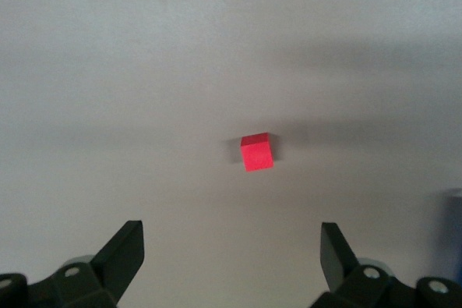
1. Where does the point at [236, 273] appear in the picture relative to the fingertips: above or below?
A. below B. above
A. below
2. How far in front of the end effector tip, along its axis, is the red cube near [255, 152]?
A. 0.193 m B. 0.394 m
A. 0.193 m
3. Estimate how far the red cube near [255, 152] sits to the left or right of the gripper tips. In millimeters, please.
Right: 15 mm.
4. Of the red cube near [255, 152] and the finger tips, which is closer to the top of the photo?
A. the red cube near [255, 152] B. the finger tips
A. the red cube near [255, 152]
